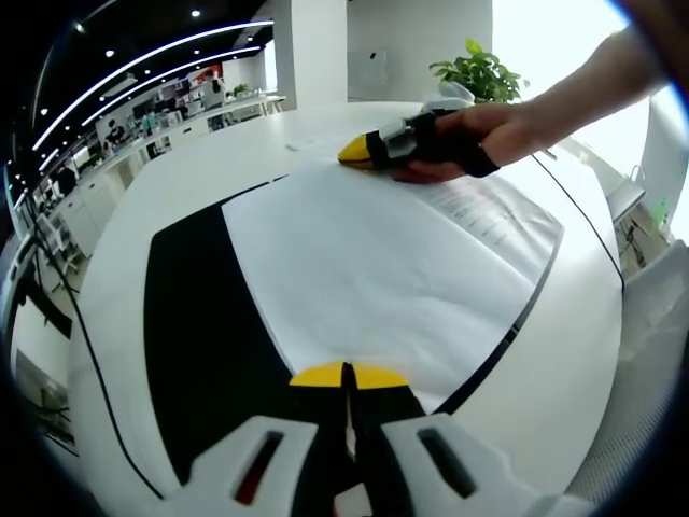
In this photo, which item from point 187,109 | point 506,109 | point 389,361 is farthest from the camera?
point 187,109

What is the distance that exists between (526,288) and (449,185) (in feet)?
0.54

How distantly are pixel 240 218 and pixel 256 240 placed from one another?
52 millimetres

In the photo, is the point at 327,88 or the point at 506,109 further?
the point at 327,88

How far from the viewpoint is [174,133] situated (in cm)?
137.6

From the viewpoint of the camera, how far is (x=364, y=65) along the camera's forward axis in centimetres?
242.6

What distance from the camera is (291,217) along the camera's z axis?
225 millimetres

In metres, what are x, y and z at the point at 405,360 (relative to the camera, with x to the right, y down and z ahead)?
(0.034, 0.060, 0.122)

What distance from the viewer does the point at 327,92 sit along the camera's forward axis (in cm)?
228.6

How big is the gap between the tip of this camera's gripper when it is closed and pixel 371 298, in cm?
5.1

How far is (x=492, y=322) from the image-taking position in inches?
5.20

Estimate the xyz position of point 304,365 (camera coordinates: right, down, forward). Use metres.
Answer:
(-0.026, 0.063, 0.122)

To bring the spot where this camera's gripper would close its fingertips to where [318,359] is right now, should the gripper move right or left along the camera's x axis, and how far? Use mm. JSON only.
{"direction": "left", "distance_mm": 21}

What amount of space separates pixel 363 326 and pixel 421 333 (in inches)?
1.48

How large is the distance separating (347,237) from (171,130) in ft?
7.51

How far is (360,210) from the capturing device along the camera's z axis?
22.5 cm

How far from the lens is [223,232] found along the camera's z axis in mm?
217

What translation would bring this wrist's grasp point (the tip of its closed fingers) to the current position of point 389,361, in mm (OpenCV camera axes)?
(21, 1, 7)

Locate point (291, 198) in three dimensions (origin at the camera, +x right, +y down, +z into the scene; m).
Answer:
(-0.065, -0.070, 0.251)

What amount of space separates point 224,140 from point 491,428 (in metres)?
0.79

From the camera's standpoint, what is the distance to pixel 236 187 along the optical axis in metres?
0.29

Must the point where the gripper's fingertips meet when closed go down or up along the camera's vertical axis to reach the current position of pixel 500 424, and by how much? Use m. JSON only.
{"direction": "down", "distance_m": 0.042}

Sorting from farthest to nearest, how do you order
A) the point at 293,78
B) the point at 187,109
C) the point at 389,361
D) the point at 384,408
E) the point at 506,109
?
the point at 187,109 > the point at 293,78 > the point at 506,109 > the point at 389,361 > the point at 384,408

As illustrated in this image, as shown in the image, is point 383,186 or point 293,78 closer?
point 383,186

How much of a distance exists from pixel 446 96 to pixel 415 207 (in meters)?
0.16

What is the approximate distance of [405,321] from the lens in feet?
0.46

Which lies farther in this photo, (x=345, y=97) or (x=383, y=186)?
(x=345, y=97)
